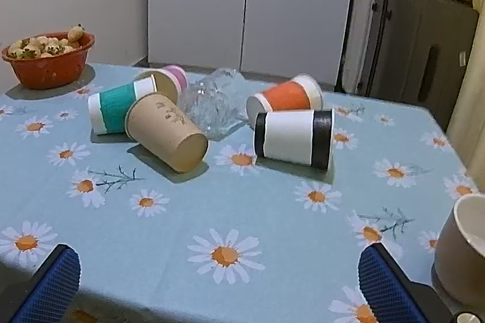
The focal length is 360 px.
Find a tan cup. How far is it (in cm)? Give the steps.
Pixel: (155, 121)
Edges: (132, 104), (202, 159)
Size in the image = √((202 − 132)² + (159 − 104)²) = 89 px
Actual size ≈ 10.6 cm
Distance from the camera = focal length × actual size / size in the image = 360 × 10.6 / 89 = 42.9 cm
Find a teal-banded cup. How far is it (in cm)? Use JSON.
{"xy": [110, 106], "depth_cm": 43.6}
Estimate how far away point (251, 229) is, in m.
0.331
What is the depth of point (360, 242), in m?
0.317
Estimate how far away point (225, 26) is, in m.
1.715
